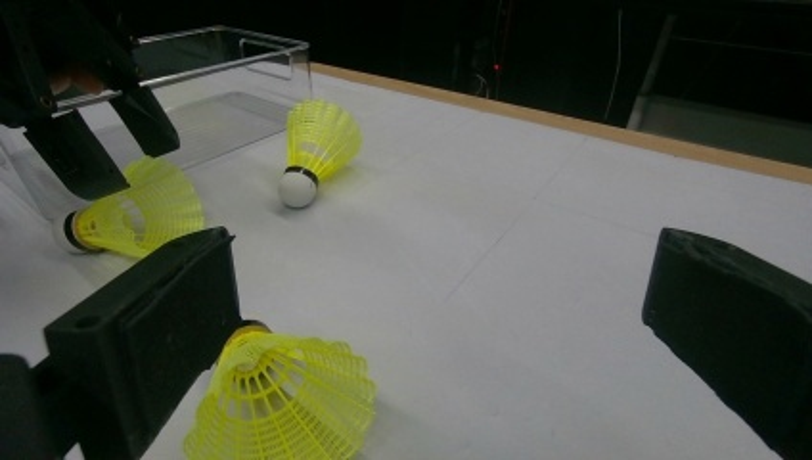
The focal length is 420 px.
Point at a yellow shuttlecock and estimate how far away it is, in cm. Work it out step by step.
Position in the image: (148, 215)
Edges: (61, 246), (190, 184)
Size in the image = sqrt((190 - 61)^2 + (246 - 184)^2) = 143 px
Real size ≈ 8.4 cm
Depth = focal length * real size / size in the image = 420 * 8.4 / 143 = 24.7 cm
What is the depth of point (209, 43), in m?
0.441
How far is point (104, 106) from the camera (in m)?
0.273
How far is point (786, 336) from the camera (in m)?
0.060
